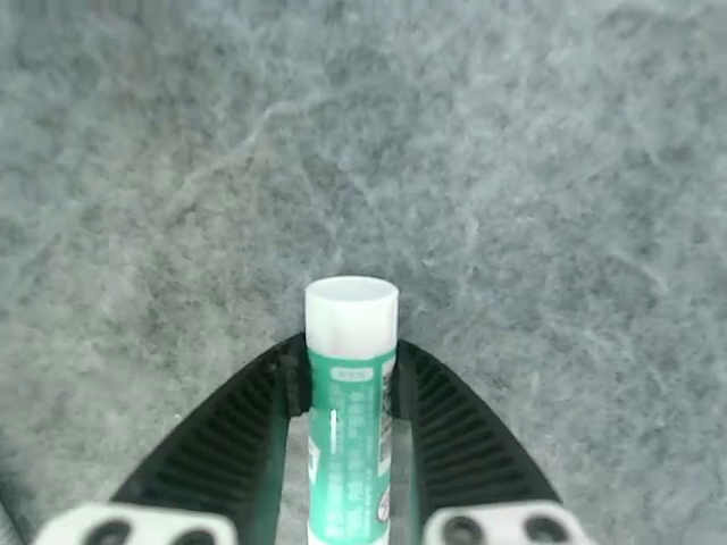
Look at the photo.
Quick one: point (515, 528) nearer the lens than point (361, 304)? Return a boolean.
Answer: True
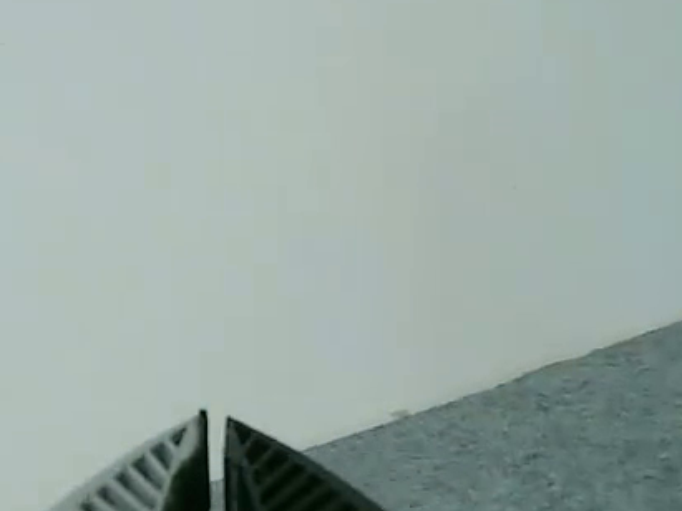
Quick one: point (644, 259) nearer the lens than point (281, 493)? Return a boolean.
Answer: False
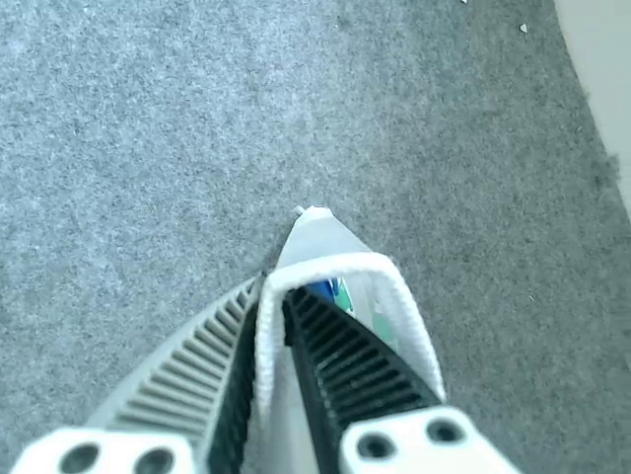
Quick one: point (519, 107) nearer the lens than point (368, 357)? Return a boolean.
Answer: False
